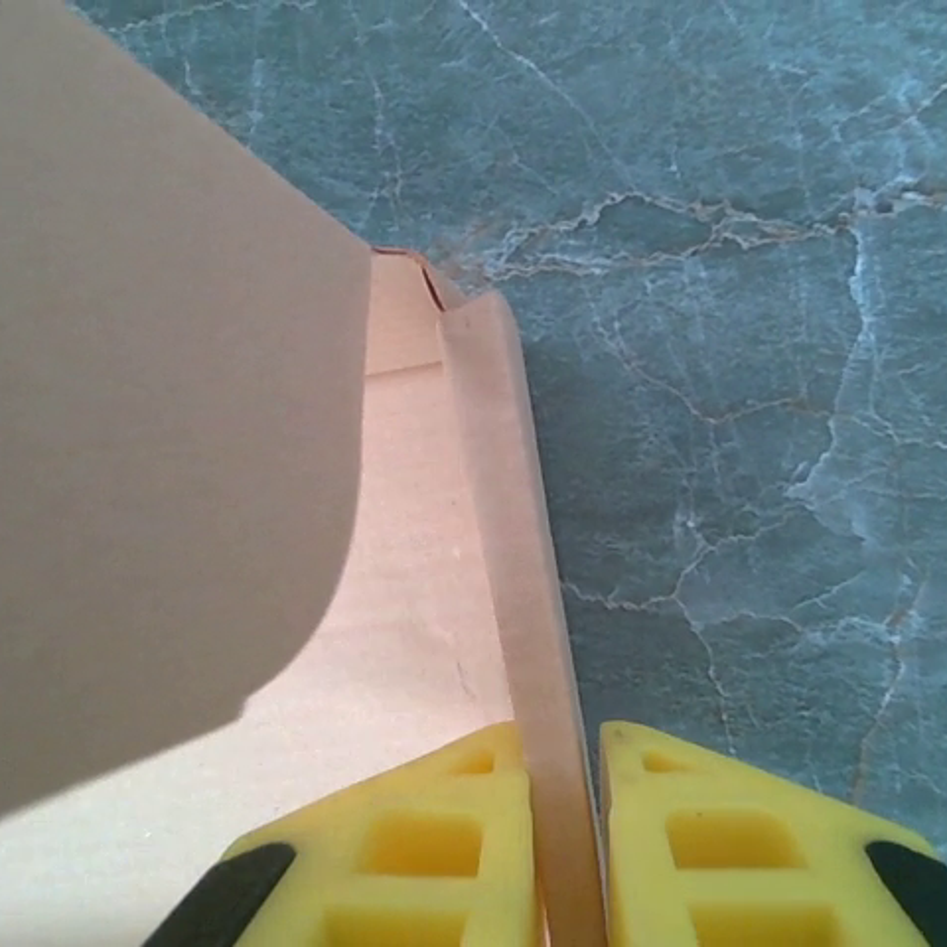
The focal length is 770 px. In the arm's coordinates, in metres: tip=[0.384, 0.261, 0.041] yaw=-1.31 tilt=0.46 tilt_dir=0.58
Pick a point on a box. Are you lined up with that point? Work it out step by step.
Box: pixel (433, 632)
Going straight down, the gripper lands at: (605, 695)
Error right in the picture ≈ -0.028 m
Error up in the picture ≈ 0.009 m
Picture right, in the arm's axes = (cos(yaw), sin(yaw)) = (cos(-1.31), sin(-1.31)) = (0.258, -0.966)
Picture up, in the arm's axes = (-sin(yaw), cos(yaw)) = (0.966, 0.258)
Move = error right * picture right + error up * picture up = -0.028 * (0.258, -0.966) + 0.009 * (0.966, 0.258) = (0.001, 0.029) m
Target = tip + move = (0.384, 0.261) + (0.001, 0.029) = (0.385, 0.290) m
Length of the move = sqrt(0.001^2 + 0.029^2) = 0.029 m
Lined up (within 0.02 m)? 0.029 >= 0.02, so no
